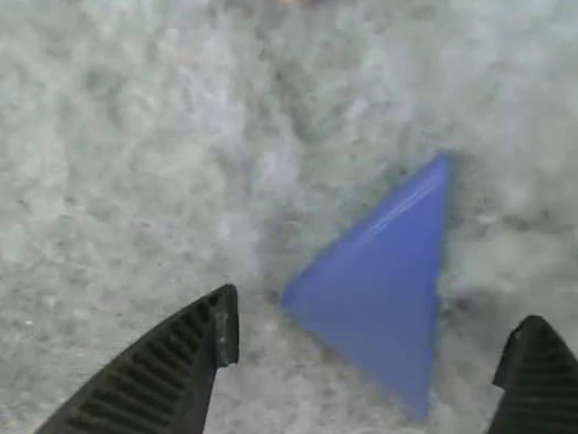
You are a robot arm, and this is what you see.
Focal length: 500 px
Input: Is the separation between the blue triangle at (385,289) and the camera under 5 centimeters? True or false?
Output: false
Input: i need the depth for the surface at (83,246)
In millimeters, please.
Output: 133 millimeters or so.
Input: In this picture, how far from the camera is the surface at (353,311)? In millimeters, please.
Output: Close to 124 millimeters.
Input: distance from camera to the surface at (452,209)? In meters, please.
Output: Maybe 0.116 meters.
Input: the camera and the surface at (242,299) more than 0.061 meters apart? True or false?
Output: true
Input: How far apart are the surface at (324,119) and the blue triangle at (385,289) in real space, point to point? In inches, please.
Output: approx 1.7 inches
